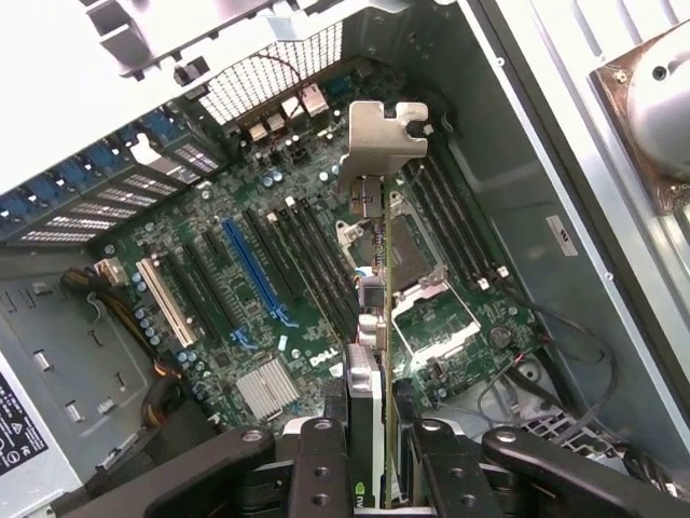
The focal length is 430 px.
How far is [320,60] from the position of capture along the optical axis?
32.4 centimetres

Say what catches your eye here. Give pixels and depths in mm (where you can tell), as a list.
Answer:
- motherboard [204,259]: 383 mm
- finned heatsink [266,386]: 383 mm
- gpu [367,384]: 137 mm
- silver bracket [384,135]
- CPU socket [416,266]: 387 mm

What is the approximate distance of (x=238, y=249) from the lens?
379mm

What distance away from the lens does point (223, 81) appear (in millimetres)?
275

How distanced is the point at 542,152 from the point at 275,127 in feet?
0.718

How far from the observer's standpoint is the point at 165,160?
29.4 cm

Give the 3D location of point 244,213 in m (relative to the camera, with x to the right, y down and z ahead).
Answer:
(-0.088, -0.045, 0.374)

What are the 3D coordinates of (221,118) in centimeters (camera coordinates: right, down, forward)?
(-9.5, -11.3, 32.8)

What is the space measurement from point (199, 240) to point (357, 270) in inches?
5.68

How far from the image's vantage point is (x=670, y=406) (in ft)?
0.829

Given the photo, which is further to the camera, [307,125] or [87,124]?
[307,125]

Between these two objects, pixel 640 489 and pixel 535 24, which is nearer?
pixel 640 489

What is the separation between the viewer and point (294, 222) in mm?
381

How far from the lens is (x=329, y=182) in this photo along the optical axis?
0.383 meters

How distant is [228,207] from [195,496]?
1.061 feet

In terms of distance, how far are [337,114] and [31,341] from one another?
11.33 inches

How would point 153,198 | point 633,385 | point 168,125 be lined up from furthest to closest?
point 153,198 > point 633,385 > point 168,125

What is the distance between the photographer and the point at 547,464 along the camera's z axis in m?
0.089
